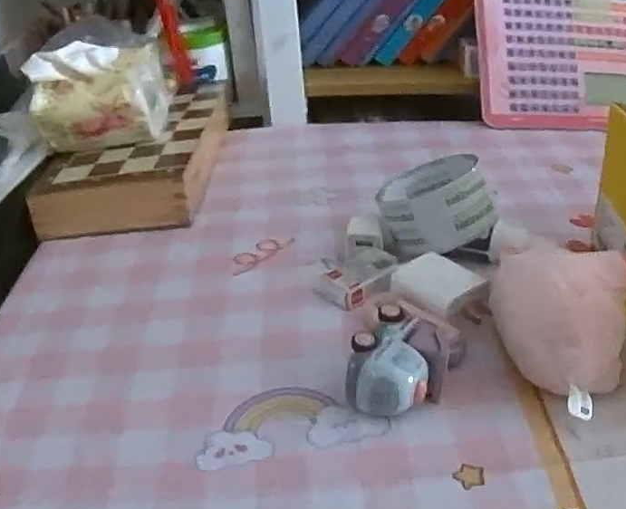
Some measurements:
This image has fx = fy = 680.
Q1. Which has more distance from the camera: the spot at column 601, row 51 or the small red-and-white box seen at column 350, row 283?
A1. The spot at column 601, row 51

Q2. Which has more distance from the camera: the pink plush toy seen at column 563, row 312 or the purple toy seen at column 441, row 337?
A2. The purple toy

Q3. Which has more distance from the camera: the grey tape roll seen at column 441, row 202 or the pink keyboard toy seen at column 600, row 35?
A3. The pink keyboard toy

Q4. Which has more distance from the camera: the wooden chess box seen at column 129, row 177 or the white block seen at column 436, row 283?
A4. The wooden chess box

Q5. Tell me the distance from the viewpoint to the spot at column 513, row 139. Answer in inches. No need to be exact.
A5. Approximately 28in

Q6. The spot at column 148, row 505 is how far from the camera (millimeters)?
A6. Approximately 322mm

